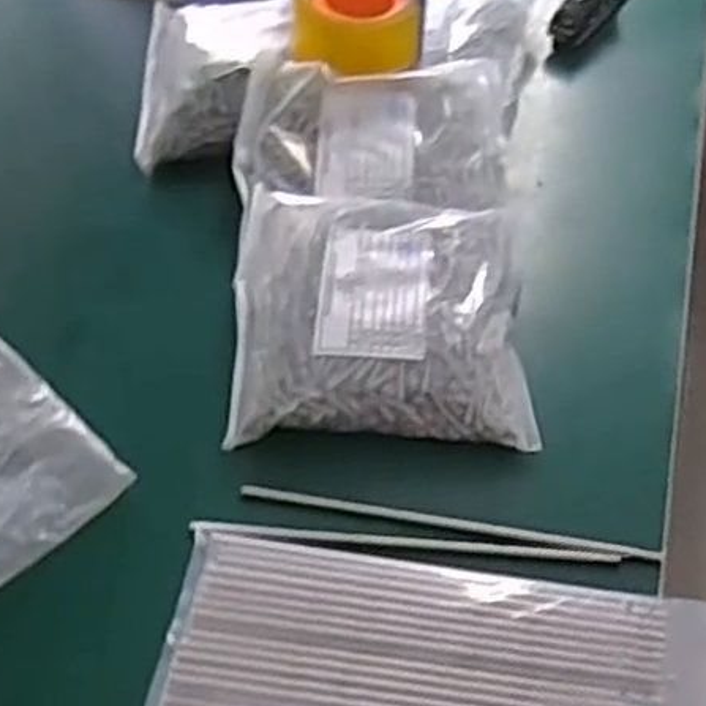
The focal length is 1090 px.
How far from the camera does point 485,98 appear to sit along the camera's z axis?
807 mm

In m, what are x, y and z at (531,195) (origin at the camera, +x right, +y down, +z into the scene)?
(0.133, -0.118, 0.805)

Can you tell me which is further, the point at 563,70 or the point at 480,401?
the point at 563,70

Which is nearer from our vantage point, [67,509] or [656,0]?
[67,509]

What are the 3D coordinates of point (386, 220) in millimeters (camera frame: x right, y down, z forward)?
(23, -90, 738)

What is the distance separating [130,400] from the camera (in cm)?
70.3

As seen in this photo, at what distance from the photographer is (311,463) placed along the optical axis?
0.679m

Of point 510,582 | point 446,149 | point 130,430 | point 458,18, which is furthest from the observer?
point 458,18

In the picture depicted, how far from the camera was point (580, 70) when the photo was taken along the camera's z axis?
0.885 m

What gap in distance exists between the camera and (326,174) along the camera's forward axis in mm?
761

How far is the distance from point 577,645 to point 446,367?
18.4cm

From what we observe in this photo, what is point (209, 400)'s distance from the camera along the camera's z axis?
0.699m

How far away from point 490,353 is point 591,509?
0.115 meters

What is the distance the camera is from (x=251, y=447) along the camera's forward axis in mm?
683

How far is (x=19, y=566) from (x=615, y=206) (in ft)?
1.545

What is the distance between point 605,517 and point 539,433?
67 mm

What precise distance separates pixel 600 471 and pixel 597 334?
10.7 centimetres

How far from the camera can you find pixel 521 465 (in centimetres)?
66.8

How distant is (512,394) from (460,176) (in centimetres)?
17.5

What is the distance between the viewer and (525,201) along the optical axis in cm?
80.2

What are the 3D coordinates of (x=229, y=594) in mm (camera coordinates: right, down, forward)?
(-68, 135, 618)

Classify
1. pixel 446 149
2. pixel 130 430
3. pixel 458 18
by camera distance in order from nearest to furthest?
pixel 130 430
pixel 446 149
pixel 458 18
